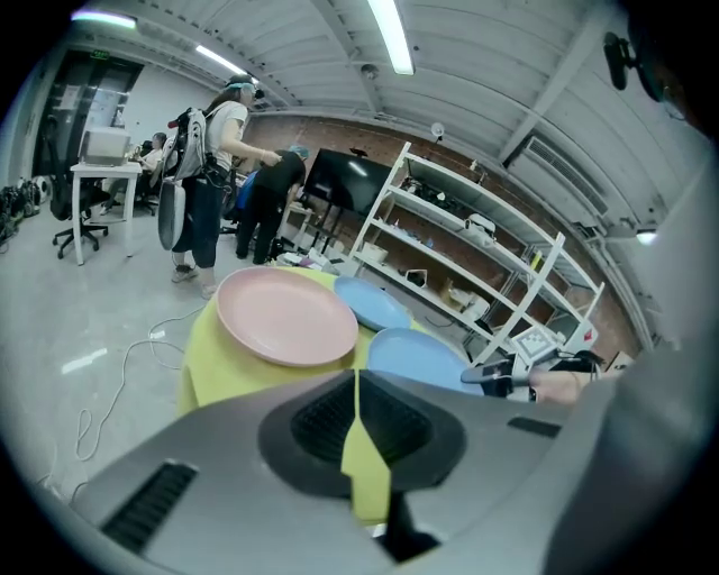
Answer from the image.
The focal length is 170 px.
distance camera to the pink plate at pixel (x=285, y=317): 0.293 m
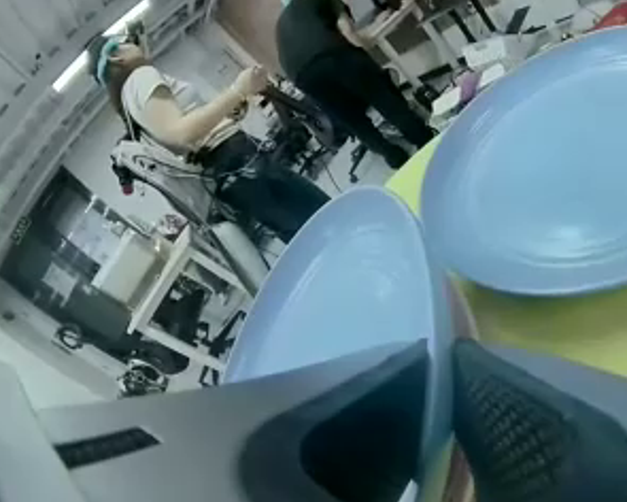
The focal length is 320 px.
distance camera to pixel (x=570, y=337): 0.124 m
